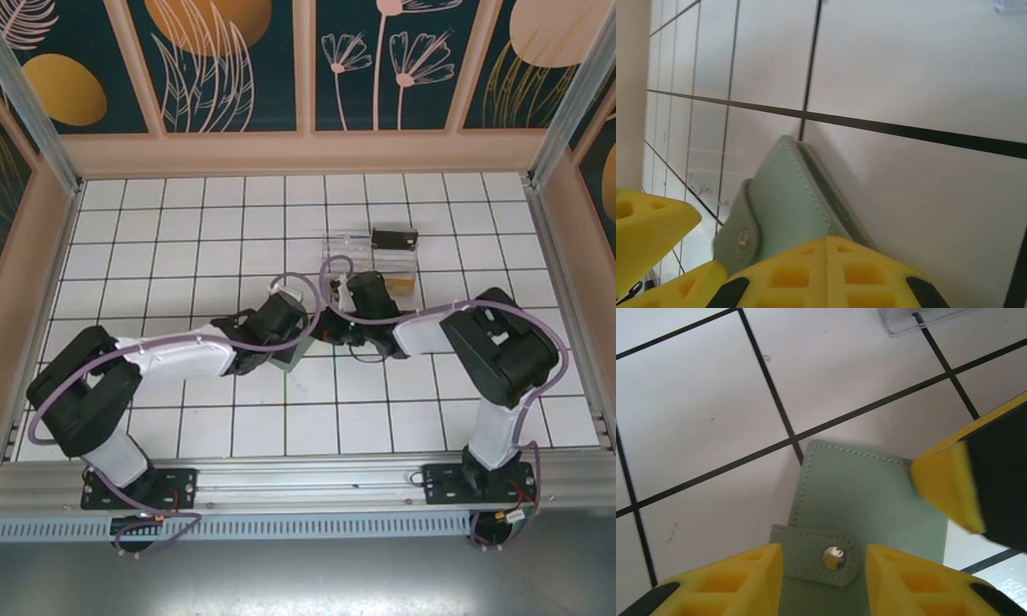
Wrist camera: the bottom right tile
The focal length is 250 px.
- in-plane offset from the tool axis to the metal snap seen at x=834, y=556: 0.5 cm right / 1.7 cm down
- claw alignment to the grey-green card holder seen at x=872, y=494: 2.5 cm right / 0.2 cm up
